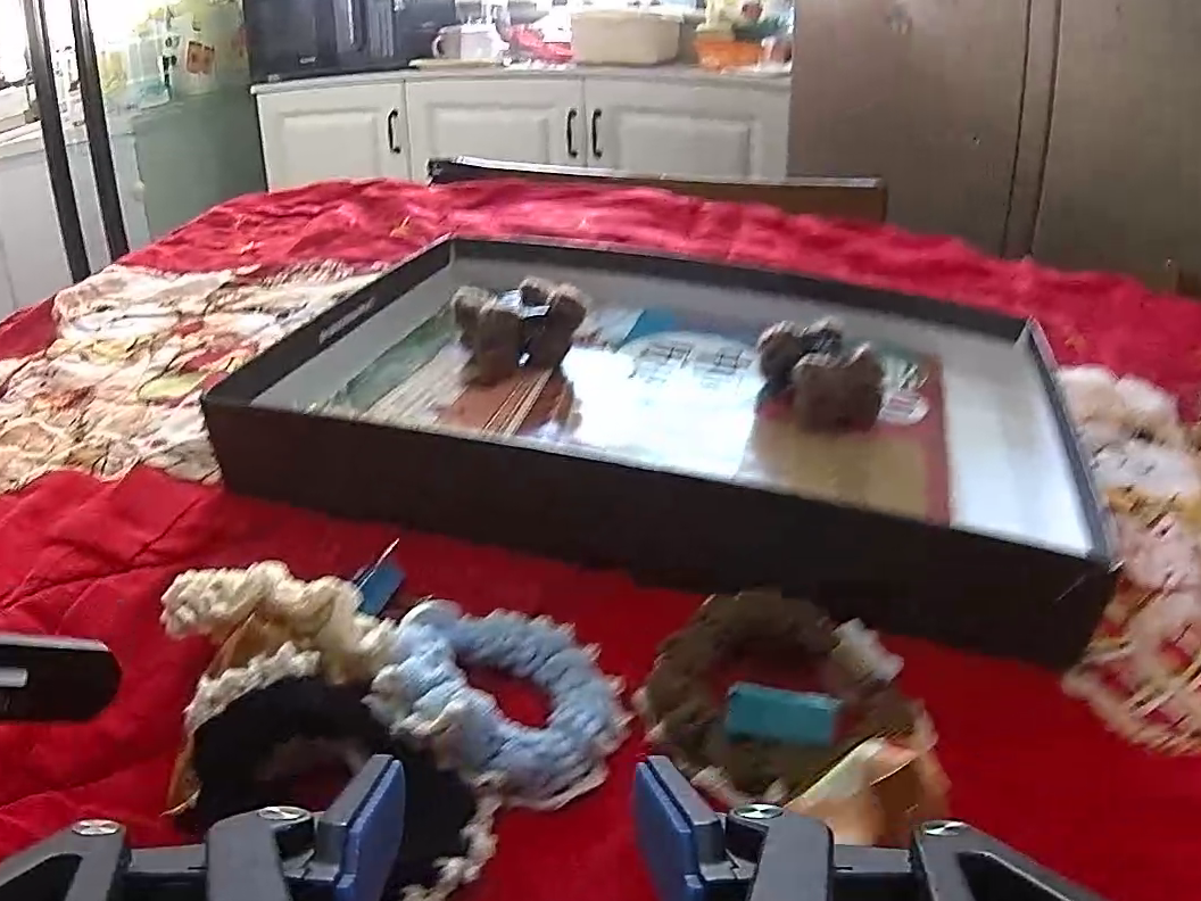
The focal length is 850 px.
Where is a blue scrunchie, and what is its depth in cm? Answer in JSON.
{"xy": [422, 692], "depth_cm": 19.6}
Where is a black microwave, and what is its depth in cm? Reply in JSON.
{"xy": [314, 24], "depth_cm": 174.8}
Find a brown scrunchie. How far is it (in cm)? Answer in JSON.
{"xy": [681, 712], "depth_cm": 20.7}
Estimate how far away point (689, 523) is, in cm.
24.8
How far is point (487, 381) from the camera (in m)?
0.374
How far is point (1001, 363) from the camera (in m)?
0.362
